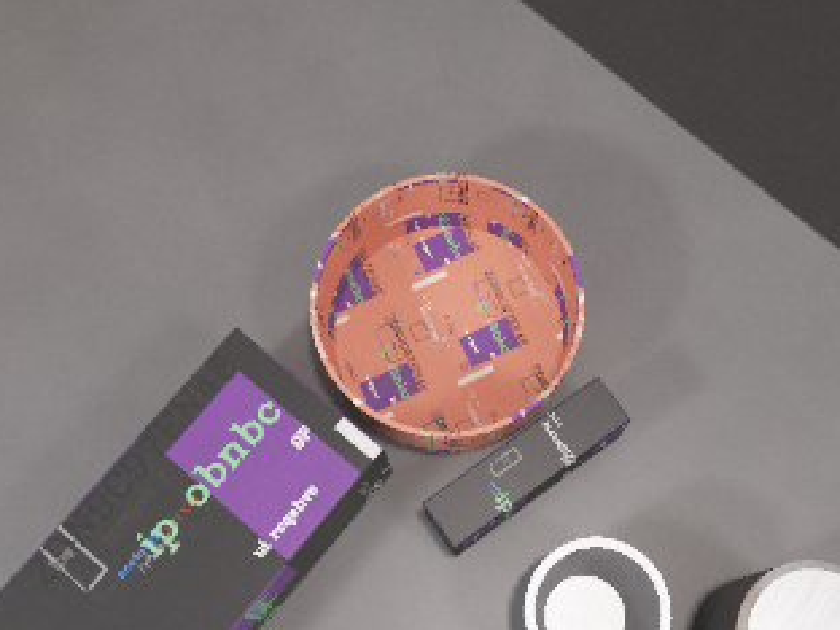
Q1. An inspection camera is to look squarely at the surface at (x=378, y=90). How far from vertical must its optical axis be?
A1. 0°

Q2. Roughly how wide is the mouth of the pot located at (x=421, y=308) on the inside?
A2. 13.2 cm

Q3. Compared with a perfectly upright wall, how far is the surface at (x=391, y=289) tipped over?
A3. 90°

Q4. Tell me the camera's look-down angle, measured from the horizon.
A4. 74°

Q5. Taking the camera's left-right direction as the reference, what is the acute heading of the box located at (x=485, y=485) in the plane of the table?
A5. 35°

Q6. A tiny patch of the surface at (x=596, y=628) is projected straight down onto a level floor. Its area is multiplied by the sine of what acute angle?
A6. 90°

